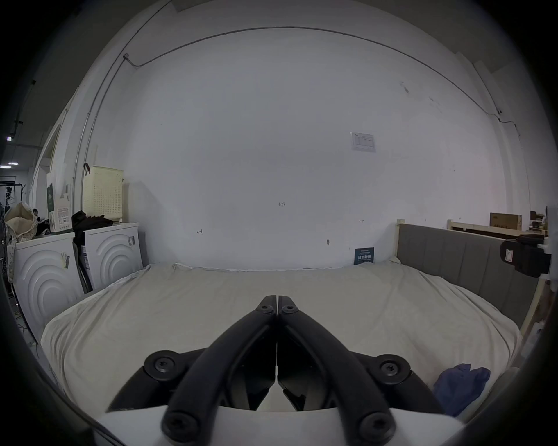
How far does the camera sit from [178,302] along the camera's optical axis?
615mm

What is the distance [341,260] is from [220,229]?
0.957 metres

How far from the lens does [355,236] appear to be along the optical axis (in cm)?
119.6

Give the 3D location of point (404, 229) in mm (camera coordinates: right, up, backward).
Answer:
(945, -45, -1022)

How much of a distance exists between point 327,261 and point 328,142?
3.010ft

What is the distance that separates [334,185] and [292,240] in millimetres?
516

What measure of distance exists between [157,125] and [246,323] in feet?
6.140

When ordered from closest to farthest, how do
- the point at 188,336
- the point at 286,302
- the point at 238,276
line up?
the point at 286,302 → the point at 188,336 → the point at 238,276

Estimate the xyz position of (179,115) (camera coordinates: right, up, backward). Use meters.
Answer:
(-0.917, 0.995, -1.126)

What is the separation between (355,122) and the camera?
111.7 cm

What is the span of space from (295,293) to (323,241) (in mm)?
542

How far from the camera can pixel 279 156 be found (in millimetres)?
1156

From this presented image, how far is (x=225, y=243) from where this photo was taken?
121.3cm

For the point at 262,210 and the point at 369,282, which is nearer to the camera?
the point at 369,282

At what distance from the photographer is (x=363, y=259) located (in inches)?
47.43

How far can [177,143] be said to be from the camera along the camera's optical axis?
1.151m

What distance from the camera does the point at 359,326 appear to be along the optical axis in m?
0.475

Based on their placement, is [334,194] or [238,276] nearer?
[238,276]

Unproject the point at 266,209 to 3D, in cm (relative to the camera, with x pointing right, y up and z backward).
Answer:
(-9.4, 10.4, -118.9)

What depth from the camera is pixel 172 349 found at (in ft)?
1.124

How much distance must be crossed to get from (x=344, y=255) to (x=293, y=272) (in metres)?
0.440

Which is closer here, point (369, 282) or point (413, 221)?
point (369, 282)

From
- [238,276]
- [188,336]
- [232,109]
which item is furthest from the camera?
[232,109]
